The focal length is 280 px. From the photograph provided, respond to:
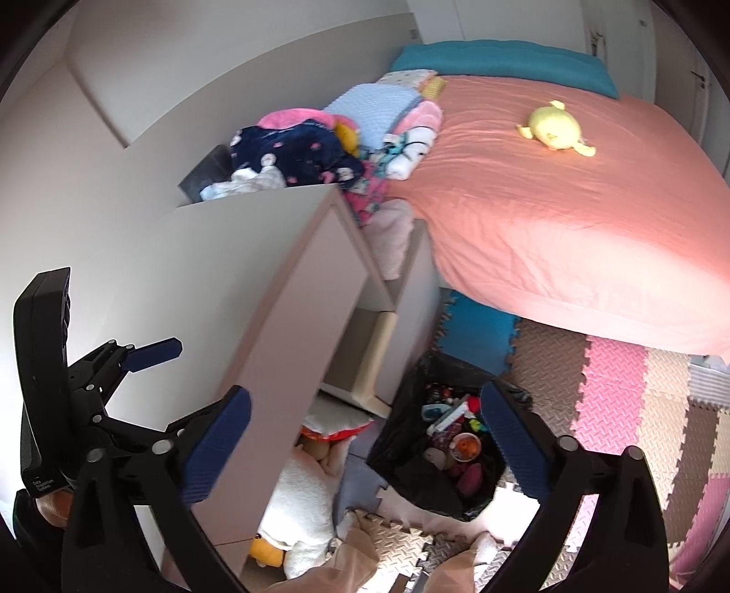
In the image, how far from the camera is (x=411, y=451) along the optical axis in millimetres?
706

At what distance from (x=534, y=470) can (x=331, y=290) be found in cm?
33.7

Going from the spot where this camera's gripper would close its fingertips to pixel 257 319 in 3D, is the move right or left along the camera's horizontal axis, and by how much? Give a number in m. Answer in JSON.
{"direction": "left", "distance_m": 0.108}

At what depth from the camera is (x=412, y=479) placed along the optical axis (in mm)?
583

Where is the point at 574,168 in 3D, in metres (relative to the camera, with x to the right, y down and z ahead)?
(0.617, -0.409, 0.578)

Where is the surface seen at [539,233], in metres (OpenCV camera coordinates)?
(0.421, -0.178, 0.566)

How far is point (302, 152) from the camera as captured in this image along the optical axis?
50.9 centimetres

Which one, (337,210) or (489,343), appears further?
(489,343)

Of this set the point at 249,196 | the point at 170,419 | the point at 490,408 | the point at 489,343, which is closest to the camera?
the point at 490,408

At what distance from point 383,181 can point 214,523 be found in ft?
2.597

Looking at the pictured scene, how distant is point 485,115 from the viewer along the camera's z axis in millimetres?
820

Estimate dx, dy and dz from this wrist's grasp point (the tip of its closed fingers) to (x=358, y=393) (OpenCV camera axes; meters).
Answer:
(-0.014, 0.130, 0.398)

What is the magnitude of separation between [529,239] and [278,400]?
639mm

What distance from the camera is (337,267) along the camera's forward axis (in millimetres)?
381

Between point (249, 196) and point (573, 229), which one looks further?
point (573, 229)

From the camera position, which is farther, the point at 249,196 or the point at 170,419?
the point at 249,196

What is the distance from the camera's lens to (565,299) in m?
0.662

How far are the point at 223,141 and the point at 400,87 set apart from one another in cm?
66.3

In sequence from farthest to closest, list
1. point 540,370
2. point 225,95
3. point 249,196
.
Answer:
point 540,370, point 225,95, point 249,196

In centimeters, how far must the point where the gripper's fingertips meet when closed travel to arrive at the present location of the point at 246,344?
17.2

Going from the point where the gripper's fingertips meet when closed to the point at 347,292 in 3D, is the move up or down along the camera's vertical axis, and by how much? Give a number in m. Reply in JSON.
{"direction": "up", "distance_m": 0.059}

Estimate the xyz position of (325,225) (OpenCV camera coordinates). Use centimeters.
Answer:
(-4.8, -10.2, 33.7)

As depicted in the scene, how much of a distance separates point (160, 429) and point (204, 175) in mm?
631

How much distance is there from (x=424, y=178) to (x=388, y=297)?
0.377 metres

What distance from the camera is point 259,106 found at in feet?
2.185

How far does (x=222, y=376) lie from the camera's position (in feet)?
0.775

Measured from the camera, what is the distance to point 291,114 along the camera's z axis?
58.1cm
